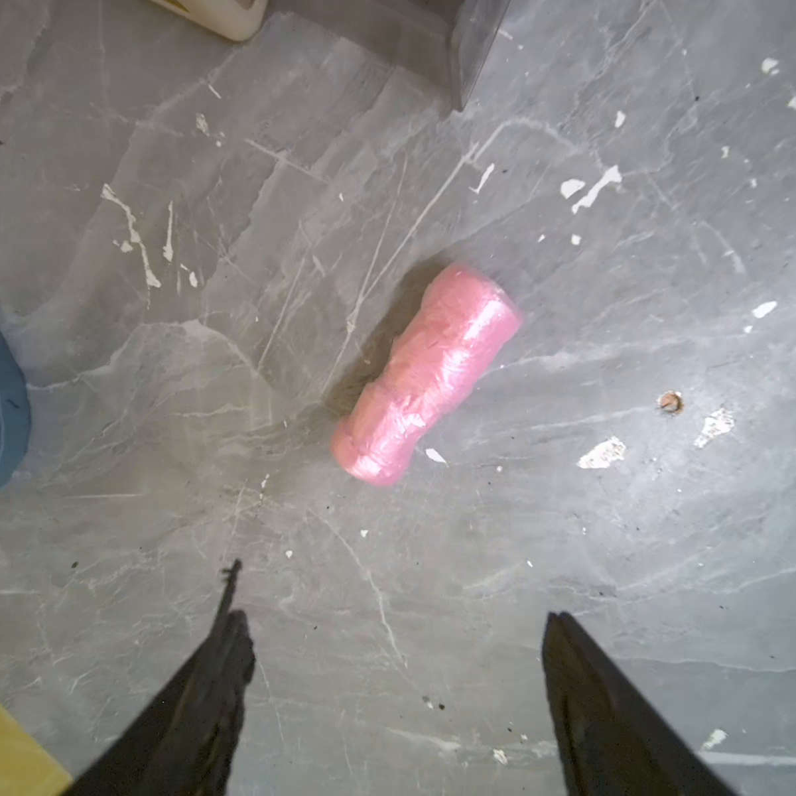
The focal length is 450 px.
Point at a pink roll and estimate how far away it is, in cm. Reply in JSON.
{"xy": [468, 319], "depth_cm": 18.4}
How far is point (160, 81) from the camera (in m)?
0.23
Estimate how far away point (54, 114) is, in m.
0.25
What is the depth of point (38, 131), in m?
0.26
